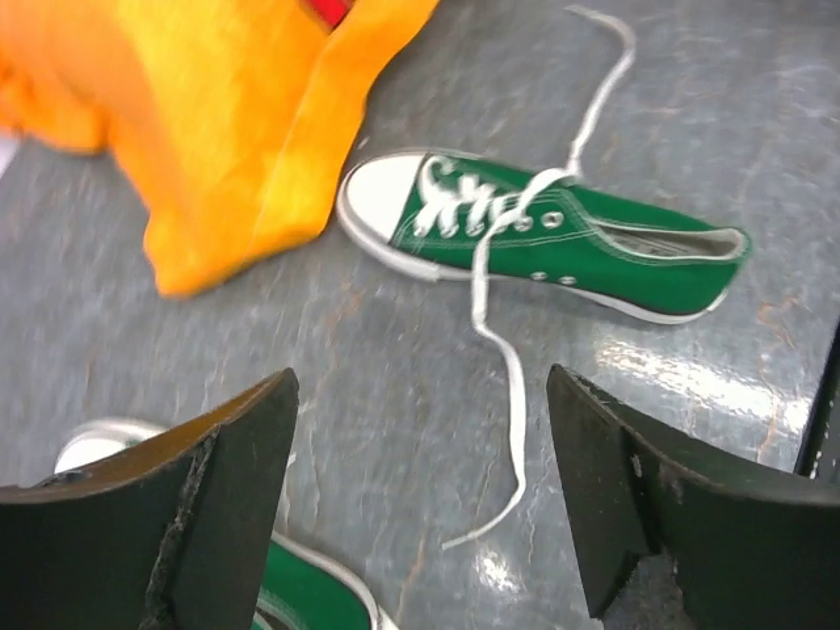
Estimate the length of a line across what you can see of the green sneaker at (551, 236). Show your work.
Physical span ~ 24.9 cm
Edge pixels: (339, 196), (736, 271)
Apparent span = sqrt((736 - 339)**2 + (271 - 196)**2) = 404 px
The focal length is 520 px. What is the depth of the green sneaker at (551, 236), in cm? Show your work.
Distance from the camera = focal length * physical span / apparent span = 520 * 24.9 / 404 = 32.0 cm
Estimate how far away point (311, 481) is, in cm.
35.0
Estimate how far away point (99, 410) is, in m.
0.400
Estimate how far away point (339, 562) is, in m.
0.331
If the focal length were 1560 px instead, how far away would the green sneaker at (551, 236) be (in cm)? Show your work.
Distance from the camera = focal length * physical span / apparent span = 1560 * 24.9 / 404 = 96.1 cm
